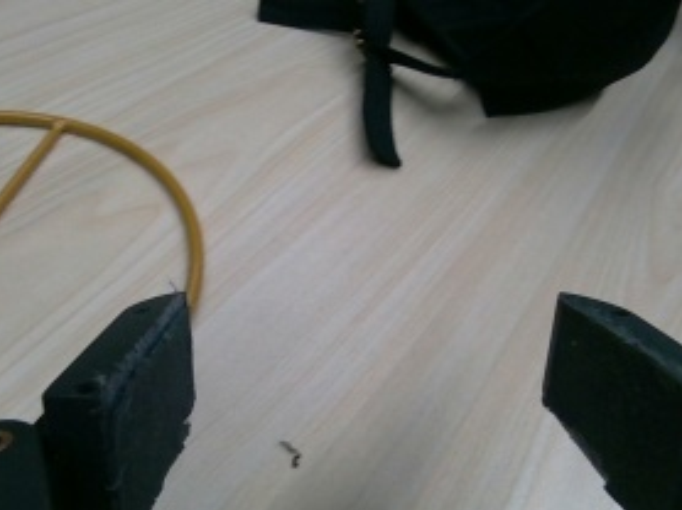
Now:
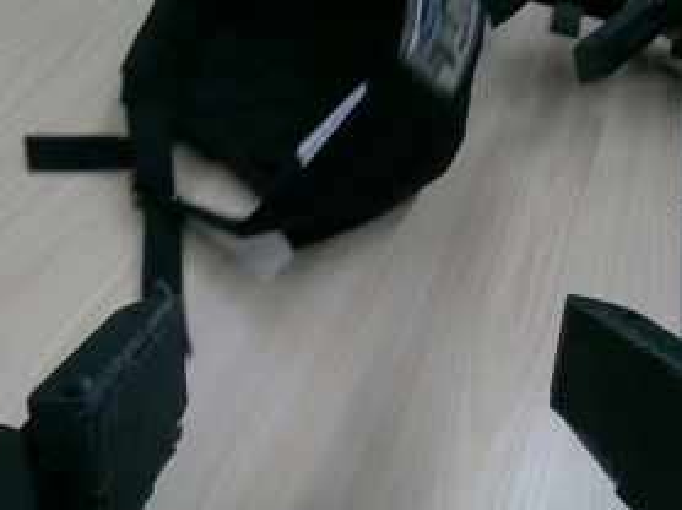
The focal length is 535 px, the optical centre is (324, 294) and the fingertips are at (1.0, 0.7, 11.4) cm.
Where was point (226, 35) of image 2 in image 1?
out of view
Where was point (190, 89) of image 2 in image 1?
out of view
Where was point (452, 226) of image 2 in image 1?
[631, 129]
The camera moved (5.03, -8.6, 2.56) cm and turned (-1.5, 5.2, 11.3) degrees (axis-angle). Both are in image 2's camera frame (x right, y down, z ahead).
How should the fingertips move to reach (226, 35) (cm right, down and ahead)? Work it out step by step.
Same point in image 1: out of view, so can't triangulate
Estimated depth: about 31.4 cm
Right of the camera: about -5.8 cm
Down from the camera: about -15.4 cm
From the fingertips = (right, down, depth) - fingertips = (-5.8, -15.4, 31.4) - (1.0, 0.7, 11.4) = (-6.8, -16.1, 20.0) cm
Is that point where the fingertips would close? no
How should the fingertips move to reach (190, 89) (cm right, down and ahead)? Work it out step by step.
Same point in image 1: out of view, so can't triangulate
Estimated depth: about 28.9 cm
Right of the camera = (x - centre x) * depth / focal length = (190 - 324) * 28.9 / 535 = -7.2 cm
Down from the camera = (y - centre y) * depth / focal length = (89 - 294) * 28.9 / 535 = -11.1 cm
From the fingertips = (right, down, depth) - fingertips = (-7.2, -11.1, 28.9) - (1.0, 0.7, 11.4) = (-8.2, -11.8, 17.5) cm
Is that point where the fingertips would close? no
